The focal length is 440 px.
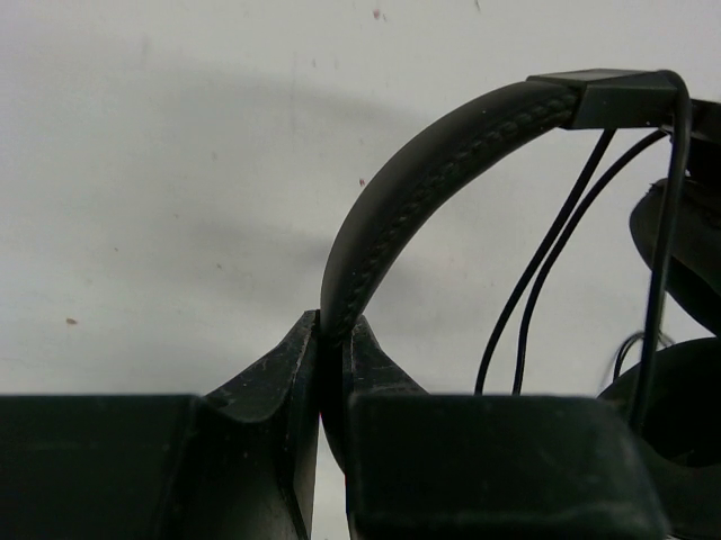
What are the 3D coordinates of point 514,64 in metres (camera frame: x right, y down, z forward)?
(0.141, -0.183, 0.382)

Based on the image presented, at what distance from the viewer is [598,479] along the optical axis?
30 mm

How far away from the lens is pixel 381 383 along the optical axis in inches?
3.40

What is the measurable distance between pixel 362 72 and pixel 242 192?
0.14m

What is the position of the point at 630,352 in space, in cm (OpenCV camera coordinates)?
(24.7, 7.0, 38.9)

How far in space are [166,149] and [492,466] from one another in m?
0.34

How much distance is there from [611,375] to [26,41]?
526mm

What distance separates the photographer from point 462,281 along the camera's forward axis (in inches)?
14.23

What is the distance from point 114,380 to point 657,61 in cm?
54.2

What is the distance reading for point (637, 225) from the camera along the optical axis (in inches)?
5.55

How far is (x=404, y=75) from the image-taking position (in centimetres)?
36.1

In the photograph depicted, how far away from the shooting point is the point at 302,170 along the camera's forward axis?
34.0 cm

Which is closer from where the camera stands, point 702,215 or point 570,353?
point 702,215

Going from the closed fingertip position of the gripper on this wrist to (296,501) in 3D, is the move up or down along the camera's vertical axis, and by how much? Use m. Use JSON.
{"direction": "down", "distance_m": 0.024}

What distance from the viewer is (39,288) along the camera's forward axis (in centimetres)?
30.0

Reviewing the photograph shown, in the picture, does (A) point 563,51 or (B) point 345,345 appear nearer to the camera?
(B) point 345,345

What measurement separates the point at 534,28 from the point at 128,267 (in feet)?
1.29

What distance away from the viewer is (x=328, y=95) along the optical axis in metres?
0.35

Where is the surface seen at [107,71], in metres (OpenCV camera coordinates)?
(-0.177, -0.147, 0.316)

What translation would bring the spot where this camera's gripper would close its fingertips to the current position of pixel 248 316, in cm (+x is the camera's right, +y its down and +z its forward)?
(-7.1, 1.5, 17.7)

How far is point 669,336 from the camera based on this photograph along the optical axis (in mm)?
399

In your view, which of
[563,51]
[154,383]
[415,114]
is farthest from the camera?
[563,51]

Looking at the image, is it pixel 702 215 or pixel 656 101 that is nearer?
pixel 656 101

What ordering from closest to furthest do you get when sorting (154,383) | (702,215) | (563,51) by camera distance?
1. (702,215)
2. (154,383)
3. (563,51)

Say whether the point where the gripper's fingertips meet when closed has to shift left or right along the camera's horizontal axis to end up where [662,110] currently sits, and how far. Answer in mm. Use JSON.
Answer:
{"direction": "right", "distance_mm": 78}

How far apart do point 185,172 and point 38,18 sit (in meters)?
0.14

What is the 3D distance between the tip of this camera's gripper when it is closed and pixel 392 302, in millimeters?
203
